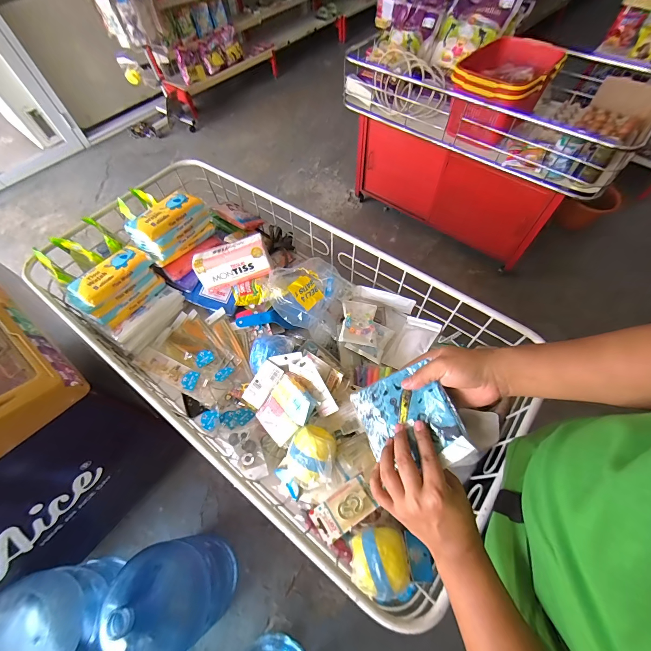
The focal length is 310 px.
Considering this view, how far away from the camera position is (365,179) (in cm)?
191.2

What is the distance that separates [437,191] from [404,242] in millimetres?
419

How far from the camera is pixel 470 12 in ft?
4.651

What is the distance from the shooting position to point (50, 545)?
1.002 meters

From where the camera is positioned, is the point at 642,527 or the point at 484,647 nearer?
the point at 642,527

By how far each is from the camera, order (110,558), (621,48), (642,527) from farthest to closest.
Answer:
(621,48), (110,558), (642,527)

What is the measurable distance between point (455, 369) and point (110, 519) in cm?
140.8

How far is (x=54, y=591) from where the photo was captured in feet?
2.749

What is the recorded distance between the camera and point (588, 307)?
181.2 centimetres

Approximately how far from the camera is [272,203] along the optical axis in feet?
3.037

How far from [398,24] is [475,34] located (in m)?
0.374

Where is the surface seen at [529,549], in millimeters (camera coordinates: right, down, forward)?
(225, 247, 334)

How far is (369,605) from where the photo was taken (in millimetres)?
445

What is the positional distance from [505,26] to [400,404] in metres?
1.888

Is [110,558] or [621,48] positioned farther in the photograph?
[621,48]

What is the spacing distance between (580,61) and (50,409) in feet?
8.564

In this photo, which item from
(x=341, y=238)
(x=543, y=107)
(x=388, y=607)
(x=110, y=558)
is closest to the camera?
(x=388, y=607)

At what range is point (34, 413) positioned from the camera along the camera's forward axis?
3.230ft

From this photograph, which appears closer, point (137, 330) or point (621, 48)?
point (137, 330)

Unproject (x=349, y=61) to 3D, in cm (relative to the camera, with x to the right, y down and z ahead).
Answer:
(11.4, -123.8, 145.0)

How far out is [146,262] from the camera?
840 millimetres

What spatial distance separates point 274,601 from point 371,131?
2.111m

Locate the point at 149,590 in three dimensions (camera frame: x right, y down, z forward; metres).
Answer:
(-0.440, 0.665, 0.760)
